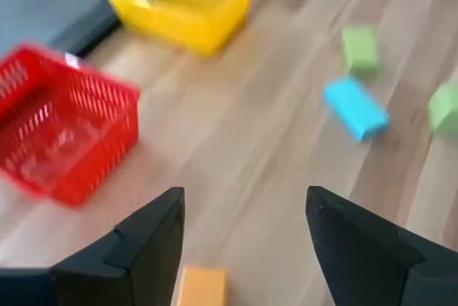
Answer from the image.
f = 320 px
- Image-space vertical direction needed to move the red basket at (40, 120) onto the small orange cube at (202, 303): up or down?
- down
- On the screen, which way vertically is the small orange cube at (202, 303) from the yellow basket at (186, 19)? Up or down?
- down
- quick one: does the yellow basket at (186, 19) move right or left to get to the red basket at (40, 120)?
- left
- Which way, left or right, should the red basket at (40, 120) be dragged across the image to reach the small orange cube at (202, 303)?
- right
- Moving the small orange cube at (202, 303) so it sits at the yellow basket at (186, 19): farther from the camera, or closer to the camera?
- farther
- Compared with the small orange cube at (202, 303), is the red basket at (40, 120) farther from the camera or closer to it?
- farther
